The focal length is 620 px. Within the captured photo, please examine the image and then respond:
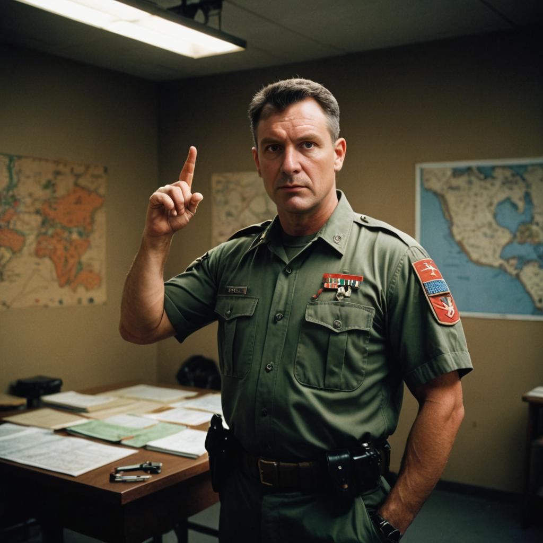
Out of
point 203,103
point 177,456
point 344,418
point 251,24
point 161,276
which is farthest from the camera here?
point 203,103

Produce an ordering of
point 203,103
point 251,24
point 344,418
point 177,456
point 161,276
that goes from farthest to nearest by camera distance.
1. point 203,103
2. point 251,24
3. point 177,456
4. point 161,276
5. point 344,418

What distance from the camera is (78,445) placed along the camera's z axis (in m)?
2.37

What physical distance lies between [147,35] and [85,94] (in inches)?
68.3

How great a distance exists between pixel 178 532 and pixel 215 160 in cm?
300

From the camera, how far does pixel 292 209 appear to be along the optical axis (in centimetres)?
157

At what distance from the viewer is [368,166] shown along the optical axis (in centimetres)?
436

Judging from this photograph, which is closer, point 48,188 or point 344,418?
point 344,418

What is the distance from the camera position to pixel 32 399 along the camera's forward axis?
3.62 meters

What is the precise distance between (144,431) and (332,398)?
4.32 feet

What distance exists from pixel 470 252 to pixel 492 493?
5.14 ft

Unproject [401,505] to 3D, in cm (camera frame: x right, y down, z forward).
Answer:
(31, 55, 145)

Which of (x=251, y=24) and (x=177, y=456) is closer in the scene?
(x=177, y=456)

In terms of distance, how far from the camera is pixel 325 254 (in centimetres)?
163

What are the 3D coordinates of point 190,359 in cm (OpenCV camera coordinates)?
(-60, 65, 457)

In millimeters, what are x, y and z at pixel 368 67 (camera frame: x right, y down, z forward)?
(677, -1430, 4309)

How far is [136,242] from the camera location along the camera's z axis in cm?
501

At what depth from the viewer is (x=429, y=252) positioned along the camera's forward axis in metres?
4.14

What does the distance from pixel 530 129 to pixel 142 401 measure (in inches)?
111

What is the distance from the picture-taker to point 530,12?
3510mm

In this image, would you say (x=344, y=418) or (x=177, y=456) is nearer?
(x=344, y=418)

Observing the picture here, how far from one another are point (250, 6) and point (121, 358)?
2869 mm

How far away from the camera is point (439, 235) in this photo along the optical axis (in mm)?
4109
